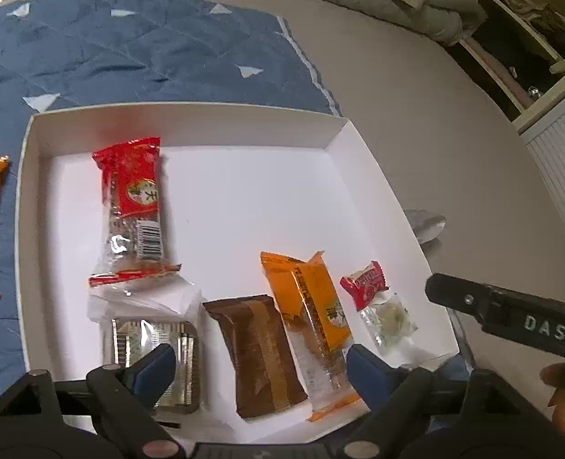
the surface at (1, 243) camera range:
0.193 meters
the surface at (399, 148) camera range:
0.522 meters
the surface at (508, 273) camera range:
0.516 meters
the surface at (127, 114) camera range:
0.253 meters
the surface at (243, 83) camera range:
0.414 meters
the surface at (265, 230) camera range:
0.301 meters
